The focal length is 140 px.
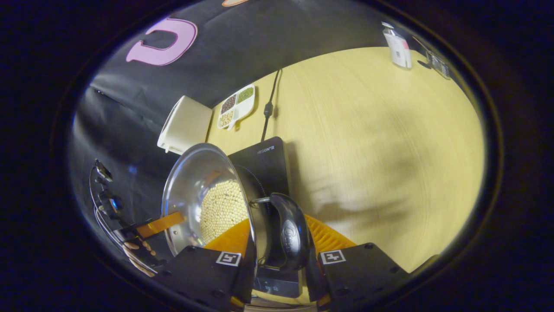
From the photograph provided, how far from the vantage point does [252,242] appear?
3.57 inches

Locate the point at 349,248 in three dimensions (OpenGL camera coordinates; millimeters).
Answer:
(46, -66, -63)

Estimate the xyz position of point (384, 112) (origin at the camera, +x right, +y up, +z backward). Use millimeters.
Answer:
(196, 97, -184)

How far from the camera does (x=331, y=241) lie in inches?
3.35

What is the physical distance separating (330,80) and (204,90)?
424 millimetres

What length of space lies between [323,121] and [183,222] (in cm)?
38.1

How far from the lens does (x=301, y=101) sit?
286 millimetres

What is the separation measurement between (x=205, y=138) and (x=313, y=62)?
45.7 centimetres

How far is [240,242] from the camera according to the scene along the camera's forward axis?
8.9cm

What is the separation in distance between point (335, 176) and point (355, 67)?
31.2 centimetres

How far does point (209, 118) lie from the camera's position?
45.9 centimetres

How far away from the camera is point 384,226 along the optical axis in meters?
0.140

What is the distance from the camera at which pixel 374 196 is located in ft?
0.547

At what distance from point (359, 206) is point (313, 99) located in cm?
25.4

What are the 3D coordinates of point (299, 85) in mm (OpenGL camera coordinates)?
(56, 212, -303)

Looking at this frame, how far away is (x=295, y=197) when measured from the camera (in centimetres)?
23.3

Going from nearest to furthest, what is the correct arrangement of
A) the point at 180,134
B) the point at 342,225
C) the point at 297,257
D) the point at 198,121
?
the point at 297,257 → the point at 342,225 → the point at 180,134 → the point at 198,121

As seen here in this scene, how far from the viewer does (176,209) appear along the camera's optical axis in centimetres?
22.8

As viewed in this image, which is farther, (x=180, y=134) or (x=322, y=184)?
(x=180, y=134)

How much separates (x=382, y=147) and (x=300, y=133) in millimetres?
156

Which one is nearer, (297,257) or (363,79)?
(297,257)

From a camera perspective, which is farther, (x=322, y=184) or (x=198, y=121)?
(x=198, y=121)

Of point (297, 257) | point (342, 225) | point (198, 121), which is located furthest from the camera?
point (198, 121)
